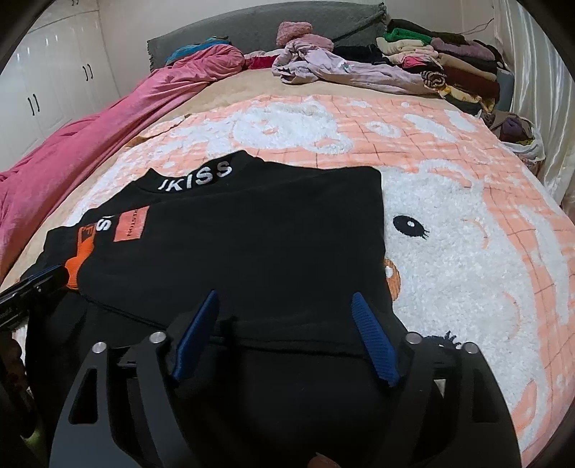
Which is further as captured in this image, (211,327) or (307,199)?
(307,199)

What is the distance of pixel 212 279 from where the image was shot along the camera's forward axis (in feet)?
0.496

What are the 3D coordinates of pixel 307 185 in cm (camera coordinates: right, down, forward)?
(2.0, -4.7, 19.9)

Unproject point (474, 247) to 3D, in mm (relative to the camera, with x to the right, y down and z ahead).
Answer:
(175, 9, 148)

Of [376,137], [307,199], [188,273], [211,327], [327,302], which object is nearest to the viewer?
[211,327]

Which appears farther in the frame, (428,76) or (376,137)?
(428,76)

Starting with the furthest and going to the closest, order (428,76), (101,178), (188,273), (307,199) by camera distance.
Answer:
(428,76)
(101,178)
(307,199)
(188,273)

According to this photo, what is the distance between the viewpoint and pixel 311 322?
0.407ft

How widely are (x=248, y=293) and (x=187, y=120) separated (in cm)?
53.2

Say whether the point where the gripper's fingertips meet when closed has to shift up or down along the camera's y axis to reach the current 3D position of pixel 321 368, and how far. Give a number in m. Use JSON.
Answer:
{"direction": "down", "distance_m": 0.036}

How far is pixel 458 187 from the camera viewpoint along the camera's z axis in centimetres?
20.0

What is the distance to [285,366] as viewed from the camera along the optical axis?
0.108 m

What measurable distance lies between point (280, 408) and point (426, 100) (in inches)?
30.43

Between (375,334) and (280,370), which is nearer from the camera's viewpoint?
(375,334)

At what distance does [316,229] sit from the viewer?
0.553 feet

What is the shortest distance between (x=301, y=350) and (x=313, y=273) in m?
0.052

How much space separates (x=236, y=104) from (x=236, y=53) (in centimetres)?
113.9

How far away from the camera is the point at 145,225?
19.6 cm

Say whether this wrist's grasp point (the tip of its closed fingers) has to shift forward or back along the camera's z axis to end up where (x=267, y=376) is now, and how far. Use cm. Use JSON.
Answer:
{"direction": "back", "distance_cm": 2.5}

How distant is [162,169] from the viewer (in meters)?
0.298

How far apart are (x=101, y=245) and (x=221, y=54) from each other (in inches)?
59.55

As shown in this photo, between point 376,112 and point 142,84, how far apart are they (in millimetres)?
876

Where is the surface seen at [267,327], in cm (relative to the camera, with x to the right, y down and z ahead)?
(-1.1, 5.4, 12.6)

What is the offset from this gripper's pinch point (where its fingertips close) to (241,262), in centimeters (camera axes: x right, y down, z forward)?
(-3.4, -1.8, 2.9)

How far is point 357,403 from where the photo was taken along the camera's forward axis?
0.285 feet

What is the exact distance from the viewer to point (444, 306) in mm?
123

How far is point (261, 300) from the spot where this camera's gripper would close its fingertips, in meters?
0.020
